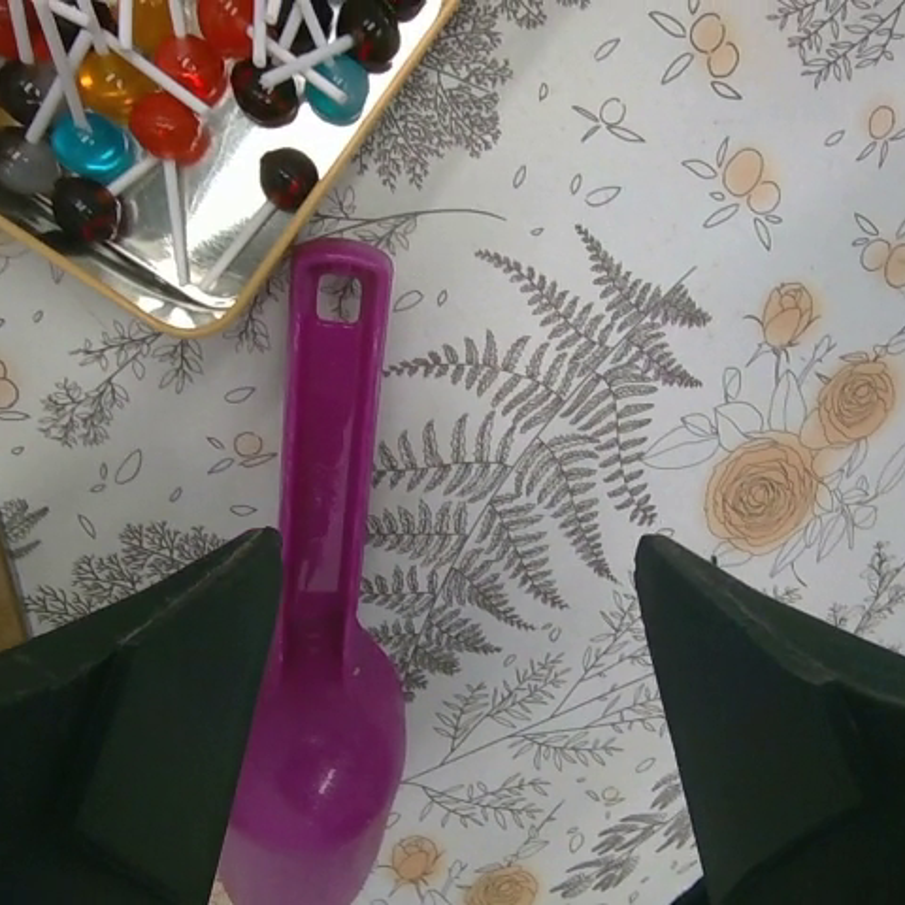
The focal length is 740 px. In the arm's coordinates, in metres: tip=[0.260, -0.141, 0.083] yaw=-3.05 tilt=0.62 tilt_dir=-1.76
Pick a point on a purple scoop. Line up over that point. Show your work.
Purple scoop: pixel (321, 772)
Spot straight below the gripper: (415, 456)
Offset right in the picture ≈ -0.031 m
Offset up in the picture ≈ -0.075 m
Picture right, in the arm's axes = (cos(yaw), sin(yaw)) = (cos(-3.05), sin(-3.05)) = (-0.996, -0.091)
Picture up, in the arm's axes = (-sin(yaw), cos(yaw)) = (0.091, -0.996)
Move = offset right × picture right + offset up × picture up = -0.031 × (-0.996, -0.091) + (-0.075) × (0.091, -0.996) = (0.024, 0.078) m
New position = tip + move = (0.260, -0.141) + (0.024, 0.078) = (0.284, -0.063) m
Length of the move = √(0.024² + 0.078²) = 0.082 m
Already lined up (within 0.02 m)? 0.082 ≥ 0.02, so no
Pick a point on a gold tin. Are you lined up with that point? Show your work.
Gold tin: pixel (129, 268)
Spot straight below the gripper: (415, 456)
Offset right in the picture ≈ -0.071 m
Offset up in the picture ≈ 0.053 m
Picture right, in the arm's axes = (cos(yaw), sin(yaw)) = (cos(-3.05), sin(-3.05)) = (-0.996, -0.091)
Picture up, in the arm's axes = (-sin(yaw), cos(yaw)) = (0.091, -0.996)
Move = offset right × picture right + offset up × picture up = -0.071 × (-0.996, -0.091) + 0.053 × (0.091, -0.996) = (0.076, -0.046) m
New position = tip + move = (0.260, -0.141) + (0.076, -0.046) = (0.336, -0.187) m
Length of the move = √(0.076² + (-0.046)²) = 0.089 m
Lined up (within 0.02 m)? 0.089 ≥ 0.02, so no
